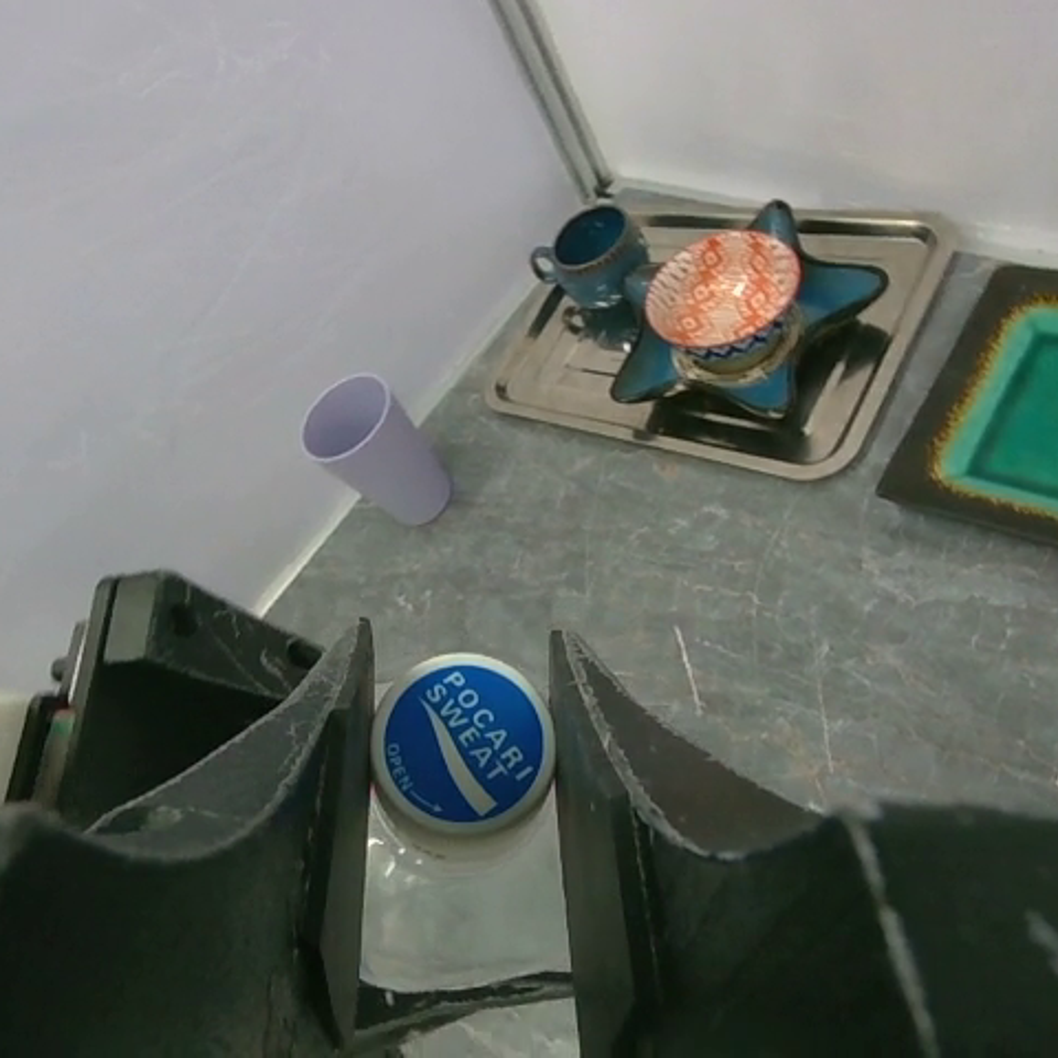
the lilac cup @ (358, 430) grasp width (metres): 0.07
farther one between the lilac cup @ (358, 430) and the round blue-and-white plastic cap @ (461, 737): lilac cup
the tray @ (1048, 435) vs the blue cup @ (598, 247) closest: tray
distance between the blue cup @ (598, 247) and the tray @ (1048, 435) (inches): 16
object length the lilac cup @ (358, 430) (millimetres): 141
